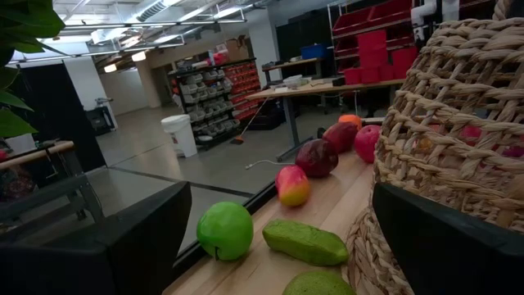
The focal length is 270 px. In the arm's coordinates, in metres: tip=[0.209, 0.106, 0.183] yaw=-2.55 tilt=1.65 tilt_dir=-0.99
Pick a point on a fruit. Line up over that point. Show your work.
Fruit: at (313, 245)
Where the gripper would land: below the image
Offset right in the image ≈ 0.023 m
Offset up in the image ≈ 0.183 m
Image right, in the arm's axes = (cos(yaw), sin(yaw)) = (cos(-2.55), sin(-2.55)) = (-0.830, -0.558)
Image up, in the arm's axes = (-sin(yaw), cos(yaw)) = (0.558, -0.830)
Move = offset right · image right + offset up · image up = 0.023 · (-0.830, -0.558) + 0.183 · (0.558, -0.830) = (0.083, -0.165) m
Goal = tip + move = (0.209, 0.106) + (0.083, -0.165) = (0.292, -0.059) m
Distance to move = √(0.083² + (-0.165)²) = 0.185 m
Lined up before the move (within 0.02 m)? 0.185 ≥ 0.02, so no
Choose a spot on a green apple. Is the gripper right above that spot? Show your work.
Green apple: at (224, 229)
Where the gripper would land: below the image
Offset right in the image ≈ -0.090 m
Offset up in the image ≈ 0.217 m
Image right, in the arm's axes = (cos(yaw), sin(yaw)) = (cos(-2.55), sin(-2.55)) = (-0.830, -0.558)
Image up, in the arm's axes = (-sin(yaw), cos(yaw)) = (0.558, -0.830)
Move = offset right · image right + offset up · image up = -0.090 · (-0.830, -0.558) + 0.217 · (0.558, -0.830) = (0.196, -0.130) m
Goal = tip + move = (0.209, 0.106) + (0.196, -0.130) = (0.405, -0.024) m
Distance to move = √(0.196² + (-0.130)²) = 0.235 m
Lined up (within 0.02 m)? 0.235 ≥ 0.02, so no
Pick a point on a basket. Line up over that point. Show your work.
Basket: at (461, 93)
Where the gripper would land: below the image
Offset right in the image ≈ 0.131 m
Offset up in the image ≈ 0.086 m
Image right, in the arm's axes = (cos(yaw), sin(yaw)) = (cos(-2.55), sin(-2.55)) = (-0.830, -0.558)
Image up, in the arm's axes = (-sin(yaw), cos(yaw)) = (0.558, -0.830)
Move = offset right · image right + offset up · image up = 0.131 · (-0.830, -0.558) + 0.086 · (0.558, -0.830) = (-0.061, -0.144) m
Goal = tip + move = (0.209, 0.106) + (-0.061, -0.144) = (0.148, -0.038) m
Distance to move = √((-0.061)² + (-0.144)²) = 0.156 m
Lined up before the move (within 0.02 m)? 0.156 ≥ 0.02, so no
